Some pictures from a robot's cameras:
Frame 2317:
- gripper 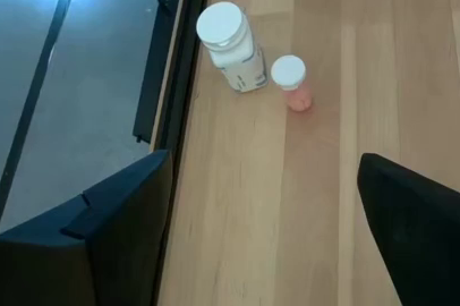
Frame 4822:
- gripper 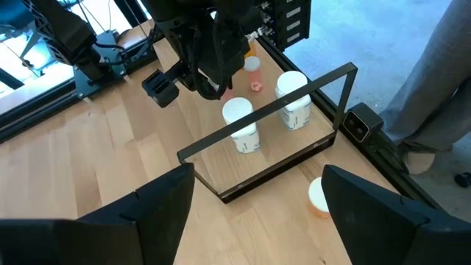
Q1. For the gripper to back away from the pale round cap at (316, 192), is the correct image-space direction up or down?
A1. Up

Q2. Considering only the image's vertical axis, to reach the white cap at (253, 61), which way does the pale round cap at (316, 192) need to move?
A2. Up

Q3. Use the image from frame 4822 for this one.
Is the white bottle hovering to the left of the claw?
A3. No

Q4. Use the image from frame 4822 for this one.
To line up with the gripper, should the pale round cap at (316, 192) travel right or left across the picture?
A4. Left

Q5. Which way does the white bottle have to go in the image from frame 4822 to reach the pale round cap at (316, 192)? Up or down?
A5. Down

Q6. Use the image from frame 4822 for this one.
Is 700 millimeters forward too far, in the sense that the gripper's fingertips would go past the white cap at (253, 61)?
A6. Yes

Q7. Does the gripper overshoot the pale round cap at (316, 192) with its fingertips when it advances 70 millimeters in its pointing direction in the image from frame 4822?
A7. No

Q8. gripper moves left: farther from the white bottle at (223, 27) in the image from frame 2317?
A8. No

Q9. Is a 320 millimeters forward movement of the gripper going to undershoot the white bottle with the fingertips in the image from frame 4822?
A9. No

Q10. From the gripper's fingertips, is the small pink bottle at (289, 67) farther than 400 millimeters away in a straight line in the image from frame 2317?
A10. No

